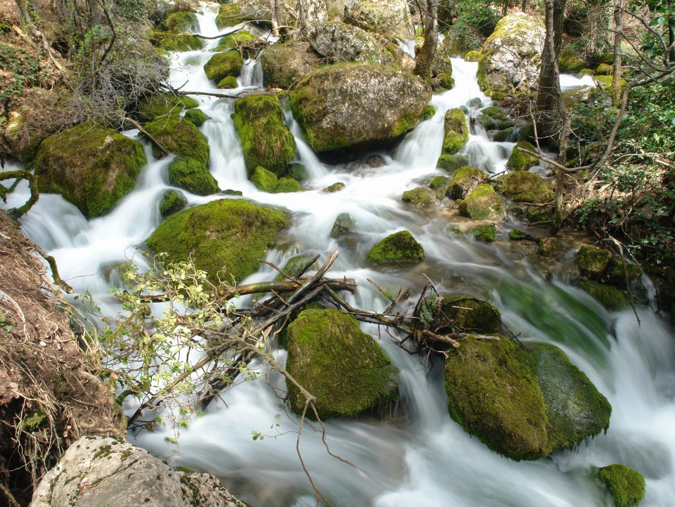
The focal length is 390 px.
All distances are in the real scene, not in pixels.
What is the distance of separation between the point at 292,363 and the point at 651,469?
3783mm

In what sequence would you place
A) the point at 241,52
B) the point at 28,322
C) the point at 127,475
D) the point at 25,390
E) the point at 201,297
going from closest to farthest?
the point at 127,475 < the point at 25,390 < the point at 28,322 < the point at 201,297 < the point at 241,52

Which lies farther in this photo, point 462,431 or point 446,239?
point 446,239

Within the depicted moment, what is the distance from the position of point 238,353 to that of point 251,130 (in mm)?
6280

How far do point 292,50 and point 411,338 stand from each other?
10773mm

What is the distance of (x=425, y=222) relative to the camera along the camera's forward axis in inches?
305

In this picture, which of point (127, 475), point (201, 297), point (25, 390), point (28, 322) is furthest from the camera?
point (201, 297)

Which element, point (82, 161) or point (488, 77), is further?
point (488, 77)

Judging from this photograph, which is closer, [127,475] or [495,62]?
[127,475]

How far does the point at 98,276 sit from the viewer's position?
5.75 metres

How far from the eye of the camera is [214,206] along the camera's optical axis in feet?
20.7

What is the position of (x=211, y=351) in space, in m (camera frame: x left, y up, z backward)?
(1.25, -0.97, -3.91)

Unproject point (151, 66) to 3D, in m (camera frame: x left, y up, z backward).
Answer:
(4.39, 4.40, -9.22)

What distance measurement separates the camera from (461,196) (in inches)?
331

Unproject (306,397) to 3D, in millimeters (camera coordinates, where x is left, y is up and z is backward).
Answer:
(304, -1386, -3787)

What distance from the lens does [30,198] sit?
6.32 metres

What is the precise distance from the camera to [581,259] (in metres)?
5.91

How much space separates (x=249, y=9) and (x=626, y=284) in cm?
2059

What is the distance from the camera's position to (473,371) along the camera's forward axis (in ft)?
12.9

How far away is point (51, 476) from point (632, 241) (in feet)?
22.6

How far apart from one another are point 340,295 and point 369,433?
1.78 m

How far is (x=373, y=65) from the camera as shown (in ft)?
33.1

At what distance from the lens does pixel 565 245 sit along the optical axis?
21.3 ft
